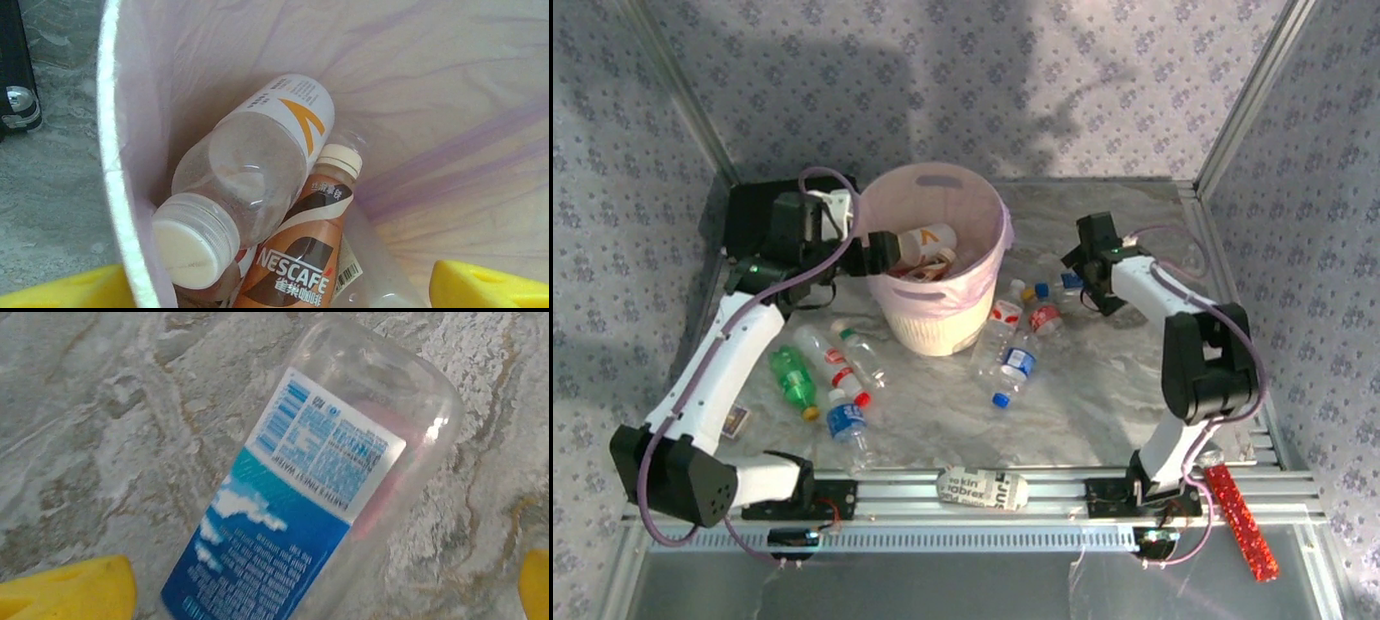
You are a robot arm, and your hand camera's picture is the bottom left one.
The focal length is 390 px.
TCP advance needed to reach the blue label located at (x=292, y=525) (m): 0.022
